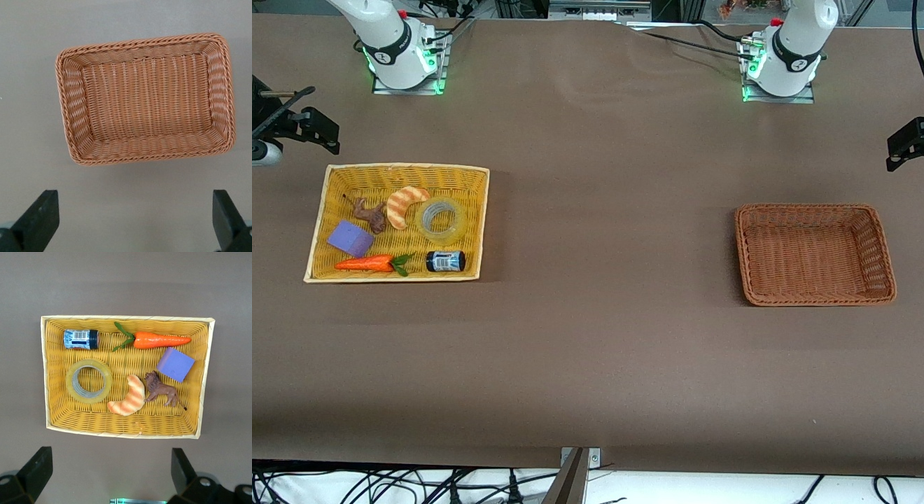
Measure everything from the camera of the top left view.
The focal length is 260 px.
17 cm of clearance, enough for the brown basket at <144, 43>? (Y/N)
N.
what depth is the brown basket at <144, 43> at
About 50.2 cm.
